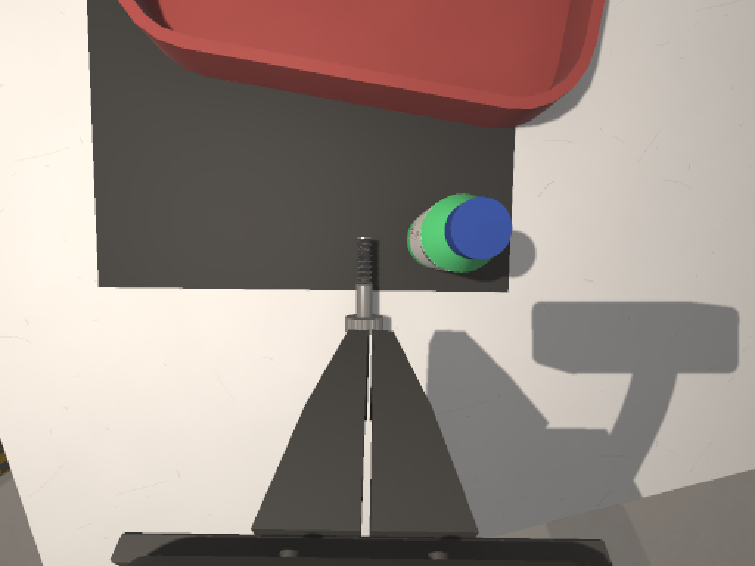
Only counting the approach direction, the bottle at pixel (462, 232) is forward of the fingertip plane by 1.9 inches.
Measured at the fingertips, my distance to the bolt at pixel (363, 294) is 4.2 inches.
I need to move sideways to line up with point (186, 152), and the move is 5.5 inches to the left.
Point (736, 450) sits 14.3 inches from the gripper's fingertips.
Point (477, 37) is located 9.7 inches from the end effector's fingertips.
